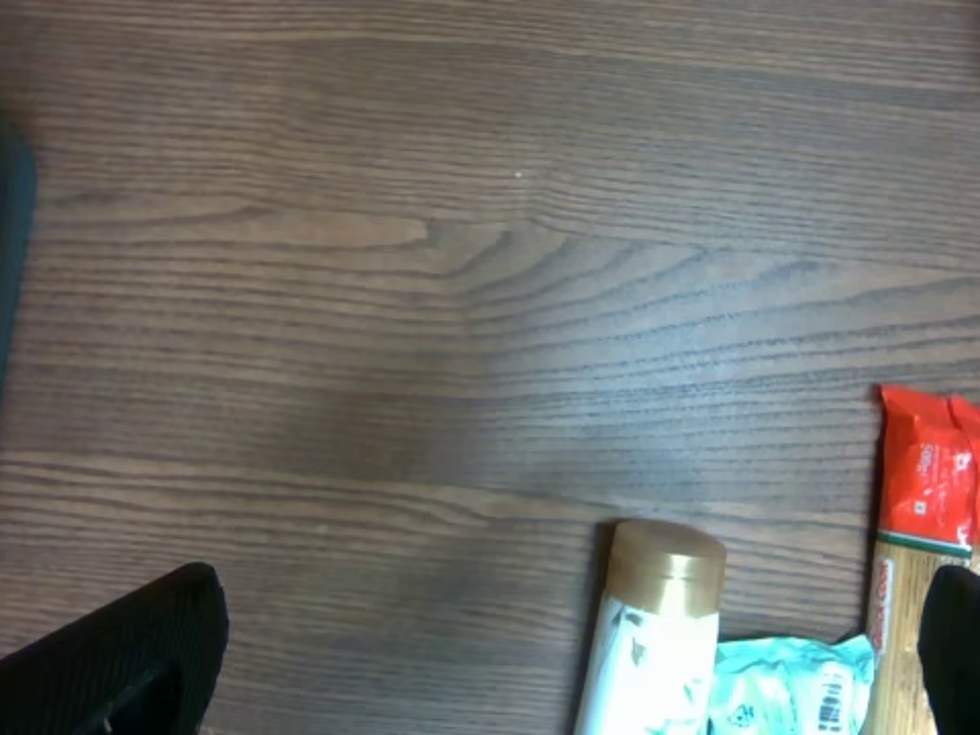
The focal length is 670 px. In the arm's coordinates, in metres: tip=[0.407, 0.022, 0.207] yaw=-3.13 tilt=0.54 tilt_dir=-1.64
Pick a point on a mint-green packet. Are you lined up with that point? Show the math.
Mint-green packet: pixel (791, 682)
Spot straight below the gripper: (540, 480)
Offset right in the picture ≈ 0.108 m
Offset up in the picture ≈ -0.084 m
Picture right, in the arm's axes = (cos(yaw), sin(yaw)) = (cos(-3.13), sin(-3.13)) = (-1.000, -0.012)
Picture up, in the arm's axes = (-sin(yaw), cos(yaw)) = (0.012, -1.000)
Move = offset right × picture right + offset up × picture up = 0.108 × (-1.000, -0.012) + (-0.084) × (0.012, -1.000) = (-0.109, 0.083) m
Goal = tip + move = (0.407, 0.022) + (-0.109, 0.083) = (0.298, 0.105) m
Distance to move = √((-0.109)² + 0.083²) = 0.137 m
Lined up (within 0.02 m)? 0.137 ≥ 0.02, so no
